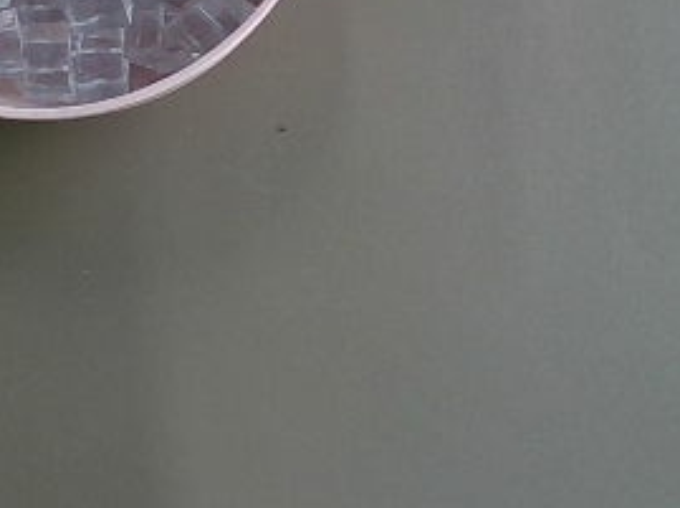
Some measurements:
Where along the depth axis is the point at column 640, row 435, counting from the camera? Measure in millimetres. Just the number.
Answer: 469
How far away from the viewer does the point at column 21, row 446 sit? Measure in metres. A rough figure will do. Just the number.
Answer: 0.46
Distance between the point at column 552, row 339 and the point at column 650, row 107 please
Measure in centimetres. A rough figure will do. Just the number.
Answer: 10
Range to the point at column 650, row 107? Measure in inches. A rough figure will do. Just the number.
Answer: 19
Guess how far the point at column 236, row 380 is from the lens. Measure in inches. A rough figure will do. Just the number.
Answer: 18
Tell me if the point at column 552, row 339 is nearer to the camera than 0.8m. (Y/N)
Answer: Y
